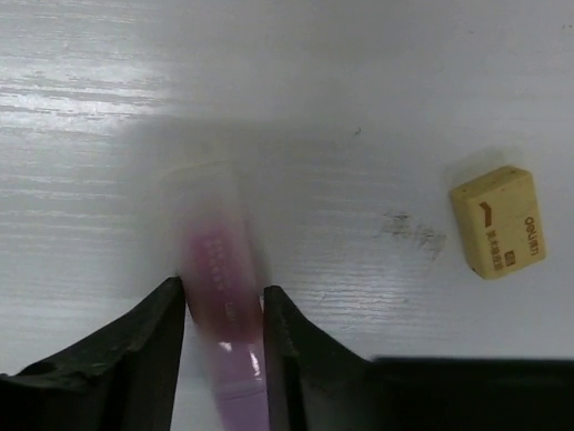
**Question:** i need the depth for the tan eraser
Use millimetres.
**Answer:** 139 mm

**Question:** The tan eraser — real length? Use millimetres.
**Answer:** 35 mm

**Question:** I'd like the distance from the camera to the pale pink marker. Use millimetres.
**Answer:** 151 mm

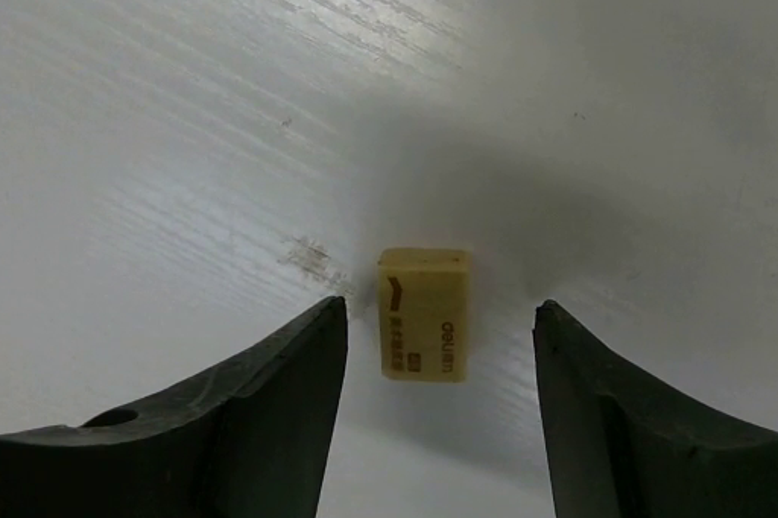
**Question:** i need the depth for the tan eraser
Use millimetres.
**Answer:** 146 mm

